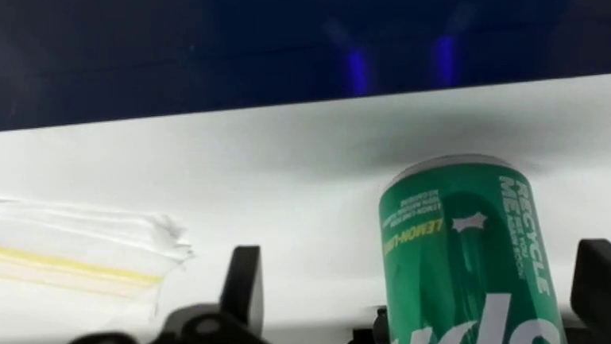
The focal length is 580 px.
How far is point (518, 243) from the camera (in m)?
0.19
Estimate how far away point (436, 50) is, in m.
0.18
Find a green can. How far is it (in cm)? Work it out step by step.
Position in the image: (474, 318)
Endpoints: (387, 284), (548, 269)
Size in pixels = sqrt((548 - 387)**2 + (284 - 269)**2) = 162 px
Actual size ~ 5.3 cm
Depth = focal length * actual size / size in pixels = 580 * 5.3 / 162 = 19.0 cm
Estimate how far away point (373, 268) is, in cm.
30.6
